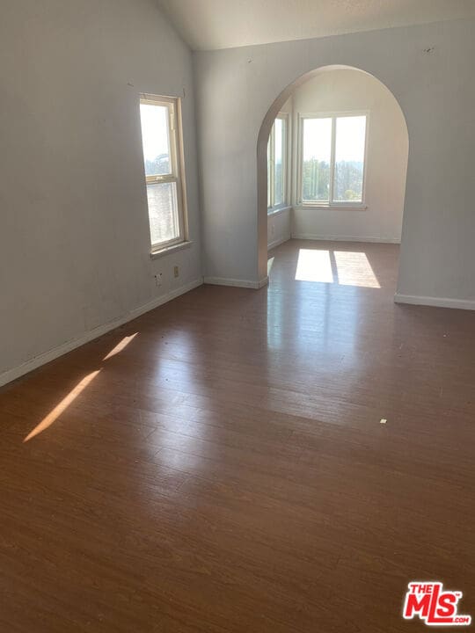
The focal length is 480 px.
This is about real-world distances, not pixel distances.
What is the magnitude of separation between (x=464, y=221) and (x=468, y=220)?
0.10 ft

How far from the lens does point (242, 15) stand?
14.4ft

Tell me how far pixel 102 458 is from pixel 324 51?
13.6 ft

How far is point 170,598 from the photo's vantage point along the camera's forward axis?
170 cm

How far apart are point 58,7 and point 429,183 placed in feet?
11.3

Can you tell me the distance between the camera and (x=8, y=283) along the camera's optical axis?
3258 mm

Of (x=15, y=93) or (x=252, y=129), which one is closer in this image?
(x=15, y=93)

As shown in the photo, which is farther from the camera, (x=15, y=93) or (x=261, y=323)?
(x=261, y=323)

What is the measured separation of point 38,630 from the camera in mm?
1586

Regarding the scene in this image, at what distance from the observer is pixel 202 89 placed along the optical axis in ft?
16.9

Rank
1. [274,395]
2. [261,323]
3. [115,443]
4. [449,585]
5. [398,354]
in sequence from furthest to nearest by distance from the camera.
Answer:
[261,323] → [398,354] → [274,395] → [115,443] → [449,585]

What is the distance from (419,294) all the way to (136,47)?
11.7 feet

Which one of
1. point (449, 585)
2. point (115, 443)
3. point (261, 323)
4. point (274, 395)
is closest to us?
point (449, 585)

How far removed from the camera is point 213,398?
3.07 m

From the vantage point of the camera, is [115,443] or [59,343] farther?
[59,343]

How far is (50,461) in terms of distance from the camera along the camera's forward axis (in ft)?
8.11

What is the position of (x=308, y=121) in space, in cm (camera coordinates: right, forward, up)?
(120, 809, 330)

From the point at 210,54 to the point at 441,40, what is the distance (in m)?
2.25

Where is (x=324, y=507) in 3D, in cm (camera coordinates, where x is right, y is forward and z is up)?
(38, 212, -85)

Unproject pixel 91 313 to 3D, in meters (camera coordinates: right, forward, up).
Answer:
(-1.24, 4.07, 0.03)

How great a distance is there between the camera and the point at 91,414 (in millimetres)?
2908

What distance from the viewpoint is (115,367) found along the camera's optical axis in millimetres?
3551

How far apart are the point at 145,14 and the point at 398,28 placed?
7.43 ft
